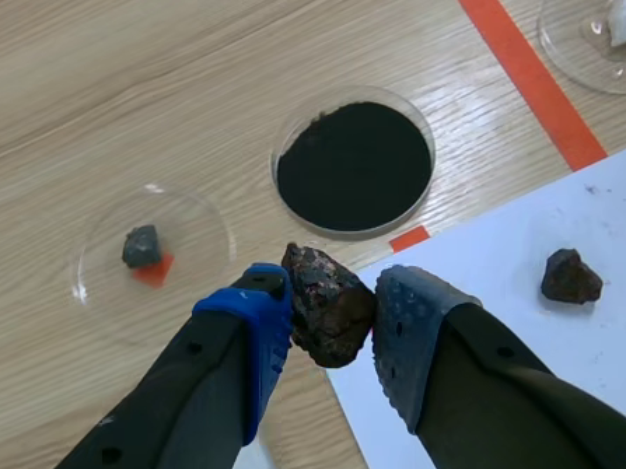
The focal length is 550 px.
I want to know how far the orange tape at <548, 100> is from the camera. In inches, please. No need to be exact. About 12 in.
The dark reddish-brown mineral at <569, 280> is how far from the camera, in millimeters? About 254 mm.
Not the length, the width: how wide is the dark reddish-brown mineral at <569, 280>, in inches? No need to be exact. About 1 in.
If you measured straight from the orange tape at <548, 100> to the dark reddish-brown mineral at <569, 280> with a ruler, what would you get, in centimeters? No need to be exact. About 11 cm.
